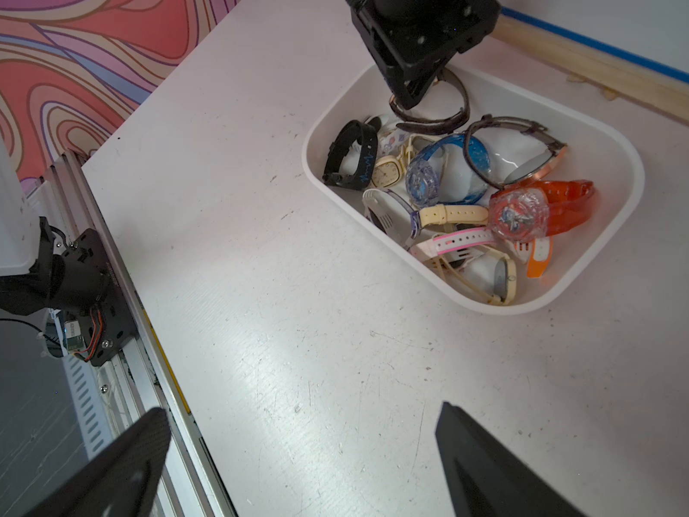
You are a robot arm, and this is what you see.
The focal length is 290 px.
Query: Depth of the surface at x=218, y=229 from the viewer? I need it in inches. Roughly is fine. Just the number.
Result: 14
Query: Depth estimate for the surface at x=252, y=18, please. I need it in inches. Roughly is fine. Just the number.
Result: 19
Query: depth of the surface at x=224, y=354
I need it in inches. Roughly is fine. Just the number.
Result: 12
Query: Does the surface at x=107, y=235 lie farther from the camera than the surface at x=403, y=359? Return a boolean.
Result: true
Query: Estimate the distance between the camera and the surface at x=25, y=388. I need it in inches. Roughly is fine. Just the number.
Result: 14
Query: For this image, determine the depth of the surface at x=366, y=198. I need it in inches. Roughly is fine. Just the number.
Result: 12
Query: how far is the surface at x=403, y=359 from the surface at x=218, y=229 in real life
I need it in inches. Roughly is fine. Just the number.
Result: 10
